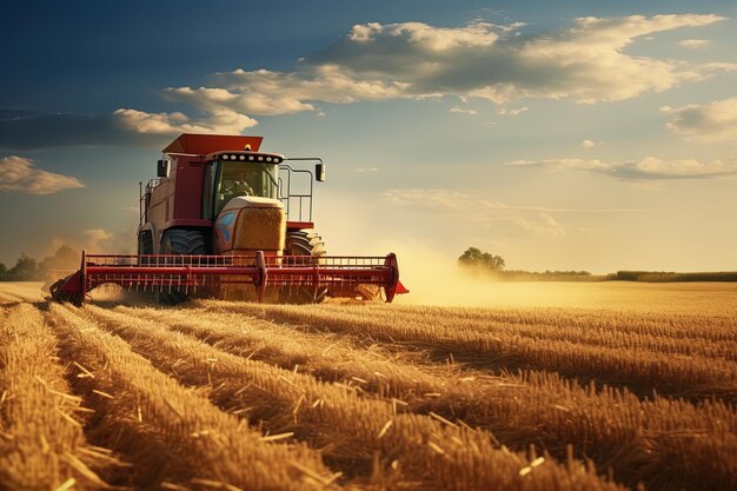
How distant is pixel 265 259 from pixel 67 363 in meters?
8.85

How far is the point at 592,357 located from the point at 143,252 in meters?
16.0

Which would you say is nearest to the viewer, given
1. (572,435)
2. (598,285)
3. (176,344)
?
(572,435)

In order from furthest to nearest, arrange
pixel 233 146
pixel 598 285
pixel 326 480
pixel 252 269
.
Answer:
1. pixel 598 285
2. pixel 233 146
3. pixel 252 269
4. pixel 326 480

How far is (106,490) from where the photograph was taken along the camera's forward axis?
4.01 metres

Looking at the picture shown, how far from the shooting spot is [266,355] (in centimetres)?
819

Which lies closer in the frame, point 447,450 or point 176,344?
point 447,450

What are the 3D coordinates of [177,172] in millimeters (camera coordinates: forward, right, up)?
(18047, -4143, 1581)

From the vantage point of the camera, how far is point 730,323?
11547mm

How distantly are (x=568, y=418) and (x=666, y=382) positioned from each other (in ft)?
7.56

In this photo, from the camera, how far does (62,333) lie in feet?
34.6

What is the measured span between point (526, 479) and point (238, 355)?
5.07 metres

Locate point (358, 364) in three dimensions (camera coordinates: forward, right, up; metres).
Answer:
(7.11, -0.09, -1.01)

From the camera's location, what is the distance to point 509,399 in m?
5.59

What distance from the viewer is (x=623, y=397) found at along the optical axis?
6.28 metres

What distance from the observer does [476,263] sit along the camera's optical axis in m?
45.0

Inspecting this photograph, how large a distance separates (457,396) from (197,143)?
14.2 metres

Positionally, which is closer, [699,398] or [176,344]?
[699,398]

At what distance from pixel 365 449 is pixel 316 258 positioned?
491 inches

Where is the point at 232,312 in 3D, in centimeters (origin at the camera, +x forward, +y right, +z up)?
(1364, -223, -110)

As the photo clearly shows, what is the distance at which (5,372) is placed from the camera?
6.57m

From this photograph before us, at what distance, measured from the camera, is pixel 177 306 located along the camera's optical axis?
52.9 ft

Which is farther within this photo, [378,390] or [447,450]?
[378,390]
